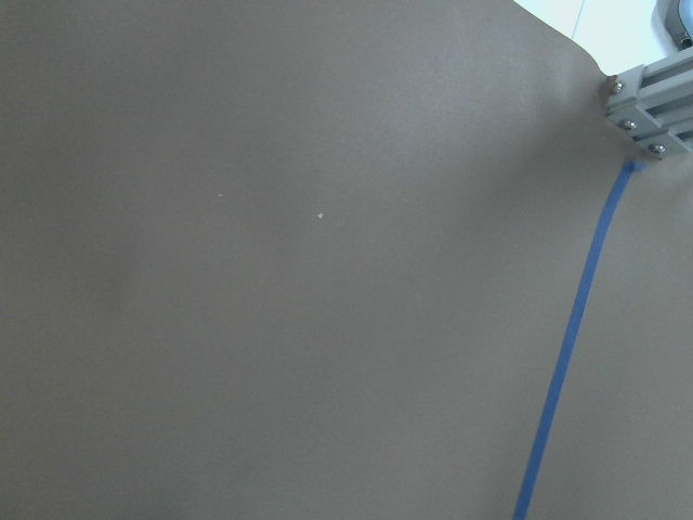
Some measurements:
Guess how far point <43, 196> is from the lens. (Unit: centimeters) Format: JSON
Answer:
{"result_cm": 21.7}
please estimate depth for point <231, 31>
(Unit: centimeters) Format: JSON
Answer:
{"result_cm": 24.8}
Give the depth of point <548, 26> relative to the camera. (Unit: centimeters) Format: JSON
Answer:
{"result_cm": 33.0}
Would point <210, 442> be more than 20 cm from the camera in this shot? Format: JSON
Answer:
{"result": true}
